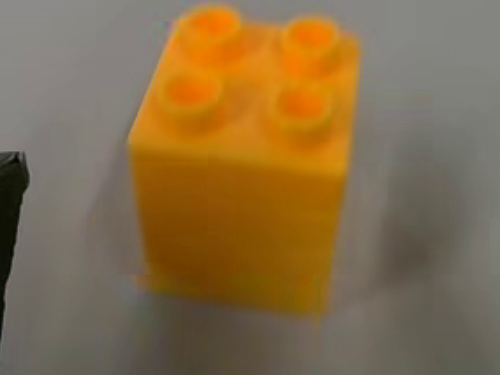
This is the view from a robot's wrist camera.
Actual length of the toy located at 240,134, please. 49 millimeters or so.
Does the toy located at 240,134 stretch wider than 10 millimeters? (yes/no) Yes
